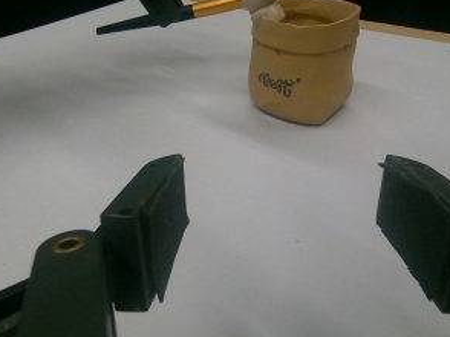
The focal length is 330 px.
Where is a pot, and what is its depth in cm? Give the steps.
Location: (302, 66)
Edges: (251, 56), (350, 64)
Span in pixels = √((350 − 251)² + (64 − 56)²) = 99 px
Real span ≈ 7.4 cm
Distance from the camera = focal length × real span ÷ span in pixels = 330 × 7.4 ÷ 99 = 24.7 cm
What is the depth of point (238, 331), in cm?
14.3
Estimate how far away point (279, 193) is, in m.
0.206
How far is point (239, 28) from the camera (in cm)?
45.5
